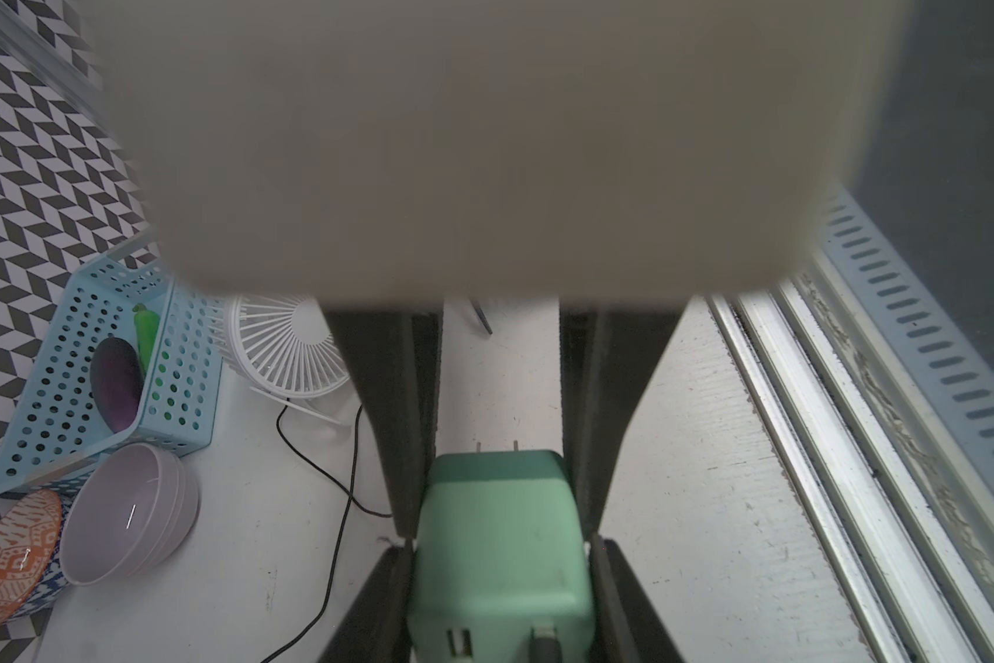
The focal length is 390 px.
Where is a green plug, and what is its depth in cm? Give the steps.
Position in the image: (501, 569)
Edges: (415, 556), (587, 556)
Size in the image = 587 − 415 = 172 px
True size ≈ 3.4 cm
Depth = focal length × true size / size in the image = 390 × 3.4 / 172 = 7.7 cm
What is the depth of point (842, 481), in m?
0.241
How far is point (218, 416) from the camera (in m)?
0.441
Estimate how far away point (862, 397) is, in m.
0.255
